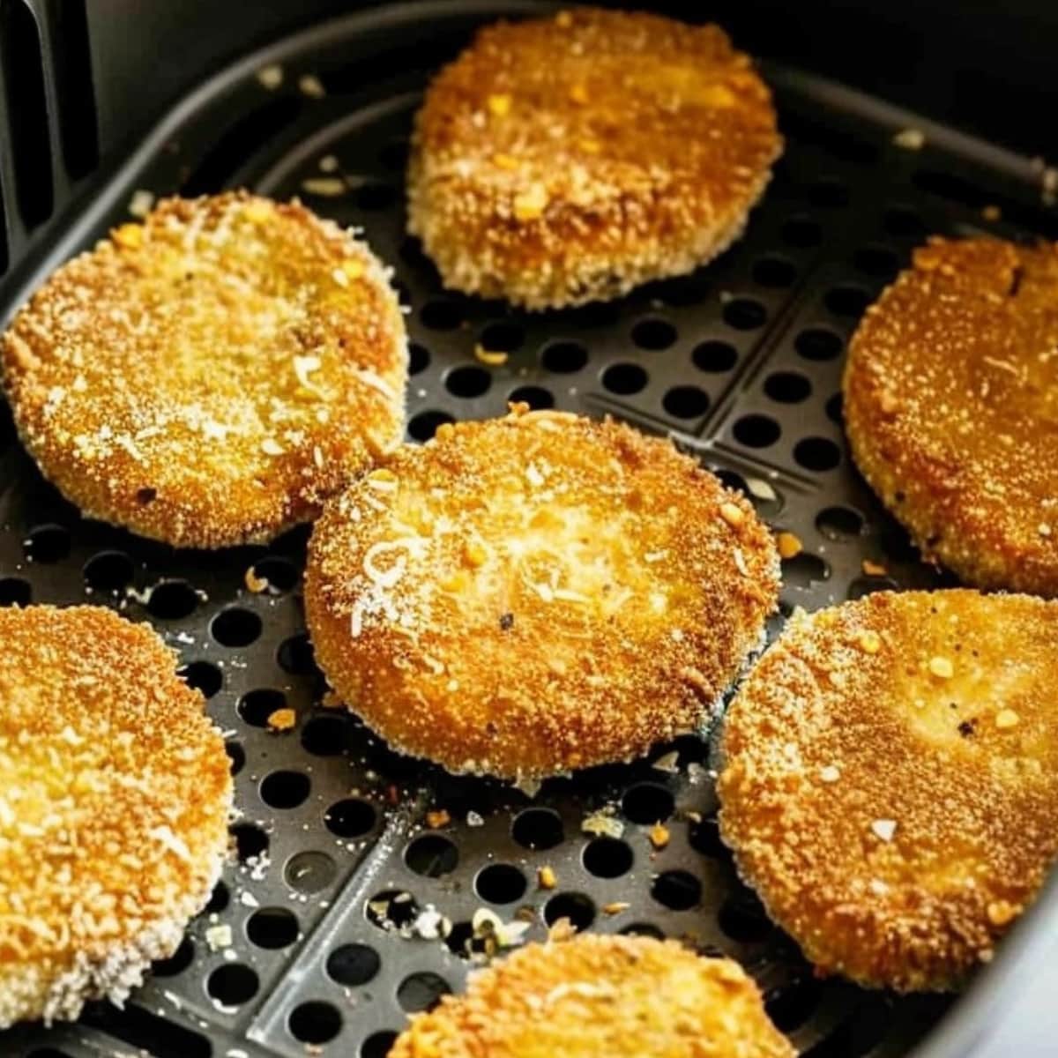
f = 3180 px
(1) How far away does the surface at column 800, row 327 sit from the point where this was shot? Reply in plain English.
Solution: Around 0.516 m.
(2) Quick sanity check: the surface at column 40, row 143 more than 0.3 m out from the camera? Write 1 for yes and 0 for no.
Solution: 1
(3) Depth of the golden brown crust near column 536, row 592 from the viewer? Reply in plain English.
Solution: Its depth is about 0.459 m.
(4) i need the depth for the surface at column 608, row 289
Reply in plain English.
Solution: The camera is 0.512 m from the surface at column 608, row 289.
(5) Depth estimate for the surface at column 534, row 373, please. Reply in plain English.
Solution: Maybe 0.507 m.
(6) I want to know how far the golden brown crust near column 536, row 592 is from the surface at column 40, row 143. Reply in plain English.
Solution: Approximately 0.119 m.
